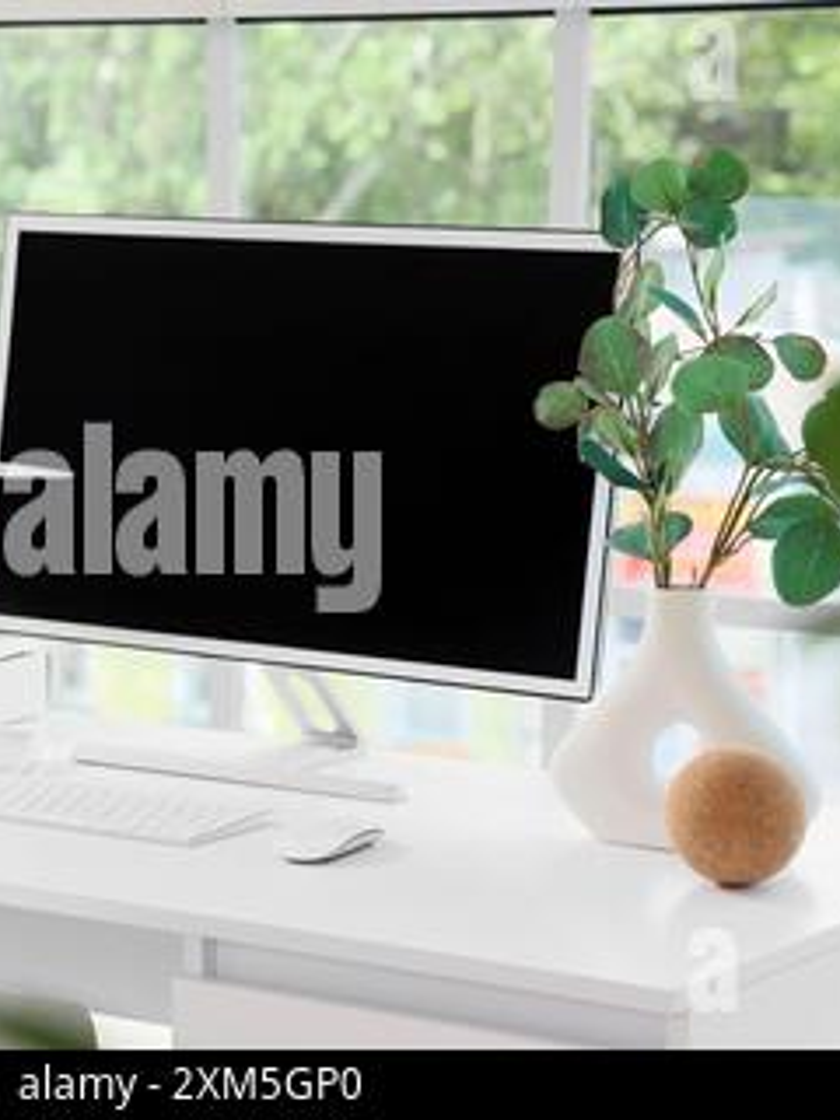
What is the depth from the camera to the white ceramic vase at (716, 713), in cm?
224.0
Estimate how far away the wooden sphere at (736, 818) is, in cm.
206.8
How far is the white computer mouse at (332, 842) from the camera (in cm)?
222.7
